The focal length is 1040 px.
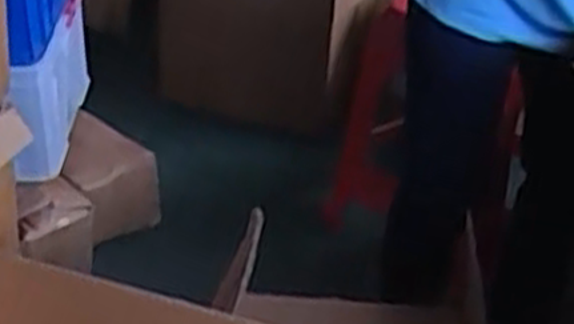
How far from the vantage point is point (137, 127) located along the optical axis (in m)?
2.761

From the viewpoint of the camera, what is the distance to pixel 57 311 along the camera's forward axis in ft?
3.064

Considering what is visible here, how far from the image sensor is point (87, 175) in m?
2.053

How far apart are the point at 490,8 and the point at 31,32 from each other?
814 mm

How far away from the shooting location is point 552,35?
1.417 m

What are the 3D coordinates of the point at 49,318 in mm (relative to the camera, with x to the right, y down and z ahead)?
(-216, 142, 941)

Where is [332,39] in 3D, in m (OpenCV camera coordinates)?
(0.103, -0.281, 2.390)

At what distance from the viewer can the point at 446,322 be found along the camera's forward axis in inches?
55.13

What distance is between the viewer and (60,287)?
36.33 inches

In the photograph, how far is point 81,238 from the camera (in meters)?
1.892

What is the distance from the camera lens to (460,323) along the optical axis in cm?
139.8

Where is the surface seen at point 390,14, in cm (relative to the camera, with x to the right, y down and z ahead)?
(20.6, -29.7, 209.9)

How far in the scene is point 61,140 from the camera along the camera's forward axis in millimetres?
1968
